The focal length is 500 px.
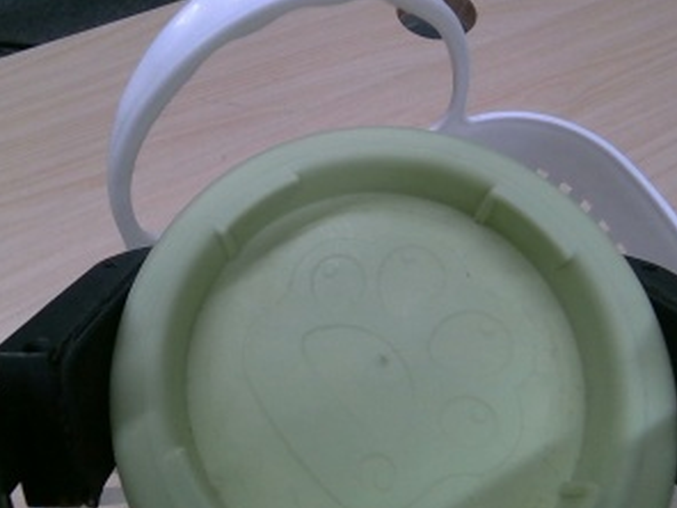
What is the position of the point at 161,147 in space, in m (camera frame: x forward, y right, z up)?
(0.260, -0.094, 0.056)

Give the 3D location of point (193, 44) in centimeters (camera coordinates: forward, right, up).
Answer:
(8.0, -2.4, 3.4)

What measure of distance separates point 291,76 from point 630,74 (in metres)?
0.197

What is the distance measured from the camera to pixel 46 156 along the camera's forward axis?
0.257 m

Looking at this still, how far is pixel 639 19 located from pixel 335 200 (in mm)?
328

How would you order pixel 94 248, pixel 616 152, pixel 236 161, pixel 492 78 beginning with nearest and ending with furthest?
pixel 616 152 < pixel 94 248 < pixel 236 161 < pixel 492 78

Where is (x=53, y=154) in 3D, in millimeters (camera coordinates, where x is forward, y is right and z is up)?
(258, -150, 53)

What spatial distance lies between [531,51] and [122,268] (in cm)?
29.1

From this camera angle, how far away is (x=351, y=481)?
66 mm

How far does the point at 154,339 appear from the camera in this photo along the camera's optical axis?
0.222 ft

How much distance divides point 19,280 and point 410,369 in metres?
0.220

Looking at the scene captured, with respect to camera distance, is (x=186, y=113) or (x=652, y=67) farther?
(x=652, y=67)

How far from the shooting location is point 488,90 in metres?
0.282

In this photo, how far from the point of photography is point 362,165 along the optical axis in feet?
0.253

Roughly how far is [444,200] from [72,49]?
0.301 metres

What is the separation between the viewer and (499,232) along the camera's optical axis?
0.254 feet

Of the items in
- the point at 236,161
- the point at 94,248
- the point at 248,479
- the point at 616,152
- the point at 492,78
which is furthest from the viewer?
the point at 492,78

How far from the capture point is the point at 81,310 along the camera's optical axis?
0.226 ft

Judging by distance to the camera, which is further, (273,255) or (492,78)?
(492,78)

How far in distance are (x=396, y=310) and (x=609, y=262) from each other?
3.1cm

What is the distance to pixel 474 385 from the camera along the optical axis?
7.0 cm

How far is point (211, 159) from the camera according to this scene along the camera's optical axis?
0.845 feet

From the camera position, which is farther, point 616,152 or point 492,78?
point 492,78
